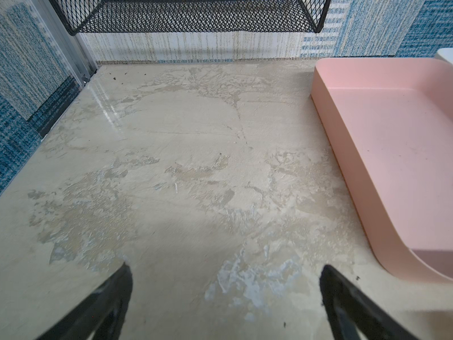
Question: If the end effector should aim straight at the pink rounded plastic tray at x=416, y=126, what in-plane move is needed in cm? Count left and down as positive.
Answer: (-24.9, -1.8)

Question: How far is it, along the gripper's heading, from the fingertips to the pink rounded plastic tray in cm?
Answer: 17.4

